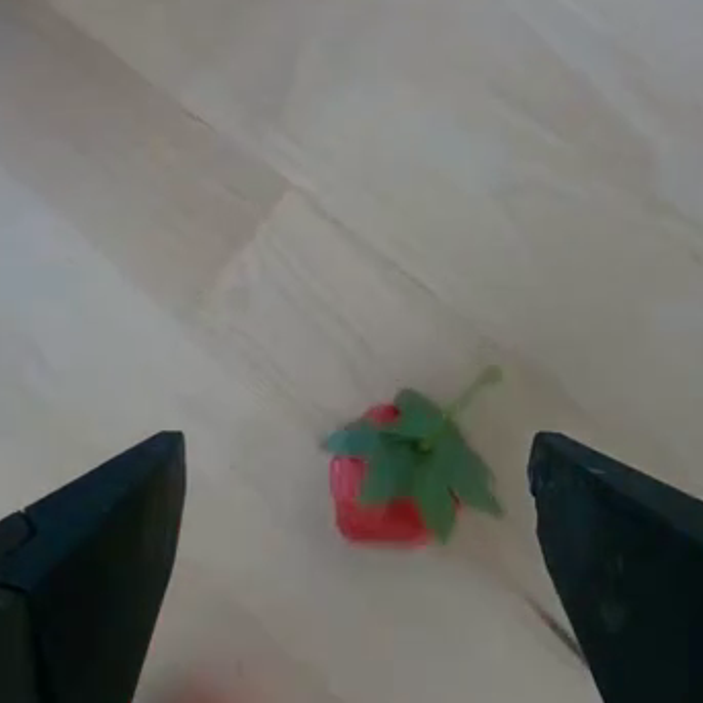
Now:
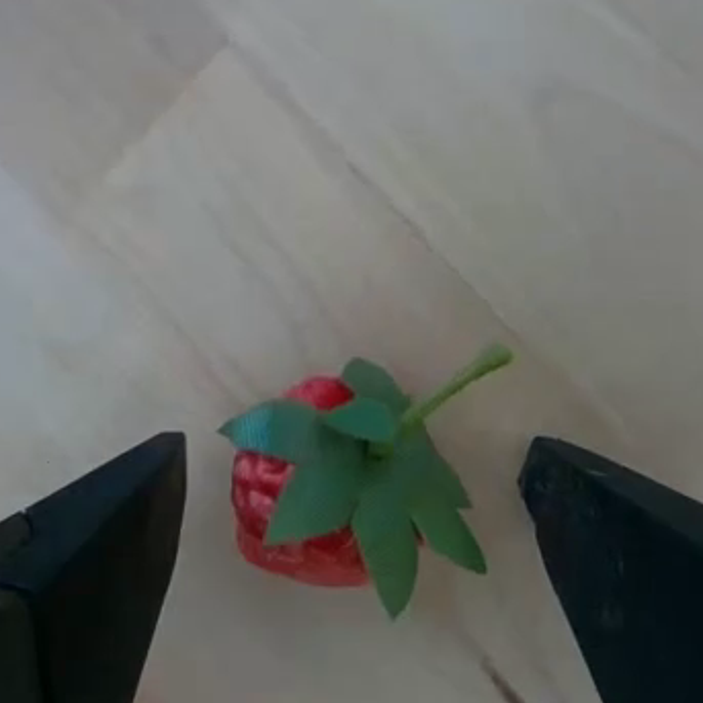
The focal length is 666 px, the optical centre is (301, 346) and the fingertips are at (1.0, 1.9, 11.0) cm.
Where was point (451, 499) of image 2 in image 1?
[475, 466]
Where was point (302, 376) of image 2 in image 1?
[365, 401]
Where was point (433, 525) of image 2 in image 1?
[463, 488]
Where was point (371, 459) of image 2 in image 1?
[419, 452]
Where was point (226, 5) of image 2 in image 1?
[284, 161]
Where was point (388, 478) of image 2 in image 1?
[431, 461]
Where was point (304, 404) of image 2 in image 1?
[372, 422]
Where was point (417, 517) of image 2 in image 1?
[452, 485]
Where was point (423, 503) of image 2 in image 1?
[455, 474]
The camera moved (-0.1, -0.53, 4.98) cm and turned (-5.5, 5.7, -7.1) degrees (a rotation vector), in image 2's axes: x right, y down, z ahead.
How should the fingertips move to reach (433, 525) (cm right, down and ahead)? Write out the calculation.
Same point in image 1: (463, 488)
Lens distortion: small
With the camera's turn undone = (463, 488) rotated by (5.5, -5.7, 7.1) degrees = (378, 435)
Disparity in y = 435 − 525 = -90 px
Pixels from centre = 435 − 346 = 89 px
Depth = (focal length × move down − pixels from centre × move ahead) ÷ disparity = (666 × (-0.53) − 89 × 4.98) ÷ (-90) = (-352.98 − 443.22) ÷ (-90) = -796.2 ÷ (-90) = 8.8 cm
Right of the camera = (x − centre x) × depth ÷ focal length = (433 − 301) × 8.8 ÷ 666 = 1.7 cm
Down from the camera = (y − centre y) × depth ÷ focal length = (525 − 346) × 8.8 ÷ 666 = 2.4 cm
Offset = (right, down, depth) − fingertips = (1.7, 2.4, 8.8) − (1.0, 1.9, 11.0) = (0.7, 0.5, -2.2) cm
Would the fingertips close on that exact spot? yes
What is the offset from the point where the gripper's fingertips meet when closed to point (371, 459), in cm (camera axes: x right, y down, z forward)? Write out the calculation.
Same point in image 1: (419, 452)
Lens distortion: small
With the camera's turn undone = (419, 452) rotated by (5.5, -5.7, 7.1) degrees = (341, 396)
Disparity in y = 396 − 459 = -63 px
Pixels from centre = 396 − 346 = 50 px
Depth = (focal length × move down − pixels from centre × move ahead) ÷ disparity = (666 × (-0.53) − 50 × 4.98) ÷ (-63) = (-352.98 − 249) ÷ (-63) = -601.98 ÷ (-63) = 9.6 cm
Right of the camera = (x − centre x) × depth ÷ focal length = (371 − 301) × 9.6 ÷ 666 = 1.0 cm
Down from the camera = (y − centre y) × depth ÷ focal length = (459 − 346) × 9.6 ÷ 666 = 1.6 cm
Offset = (right, down, depth) − fingertips = (1.0, 1.6, 9.6) − (1.0, 1.9, 11.0) = (0.0, -0.3, -1.4) cm
Would the fingertips close on that exact spot? yes
